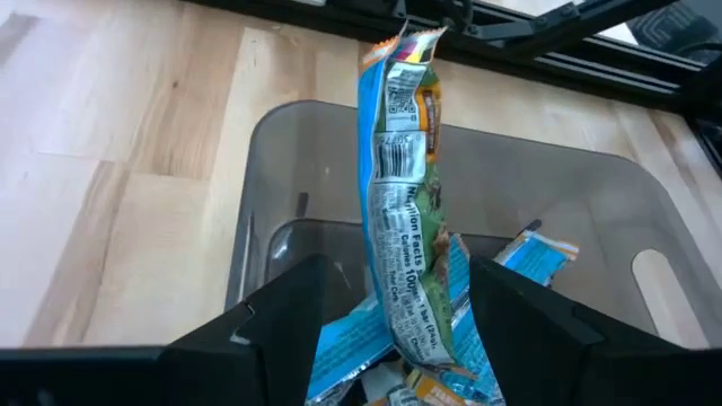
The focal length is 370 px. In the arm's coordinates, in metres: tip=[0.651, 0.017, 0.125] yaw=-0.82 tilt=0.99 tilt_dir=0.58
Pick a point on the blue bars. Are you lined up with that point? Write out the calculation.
Blue bars: pixel (350, 350)
Where the gripper would land if lowered straight down: (375, 300)
Offset right in the image ≈ -0.002 m
Offset up in the image ≈ -0.009 m
Image right, in the arm's axes = (cos(yaw), sin(yaw)) = (cos(-0.82), sin(-0.82)) = (0.682, -0.731)
Image up, in the arm's axes = (-sin(yaw), cos(yaw)) = (0.731, 0.682)
Move = offset right × image right + offset up × image up = -0.002 × (0.682, -0.731) + (-0.009) × (0.731, 0.682) = (-0.008, -0.005) m
Goal = tip + move = (0.651, 0.017) + (-0.008, -0.005) = (0.643, 0.012) m
Distance to move = √((-0.008)² + (-0.005)²) = 0.009 m
Lined up (within 0.02 m)? 0.009 < 0.02, so yes
